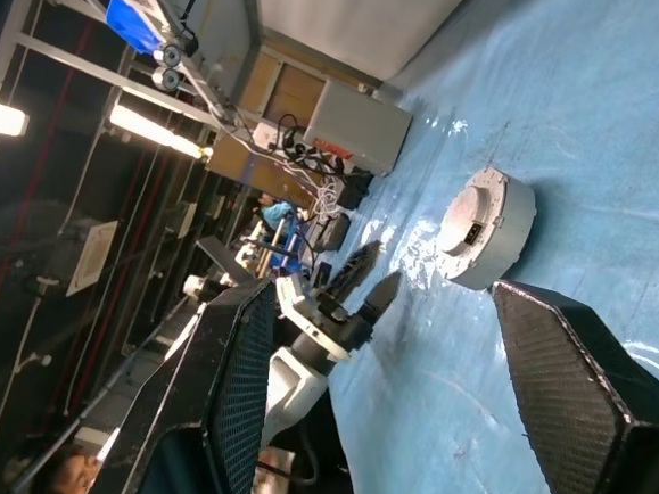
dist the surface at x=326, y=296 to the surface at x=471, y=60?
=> 37.3cm
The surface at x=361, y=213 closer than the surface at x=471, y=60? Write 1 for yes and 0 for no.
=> 0
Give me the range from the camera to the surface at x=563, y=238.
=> 27.0cm
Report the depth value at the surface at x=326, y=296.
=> 45.0cm
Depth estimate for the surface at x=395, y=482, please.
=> 34.3cm
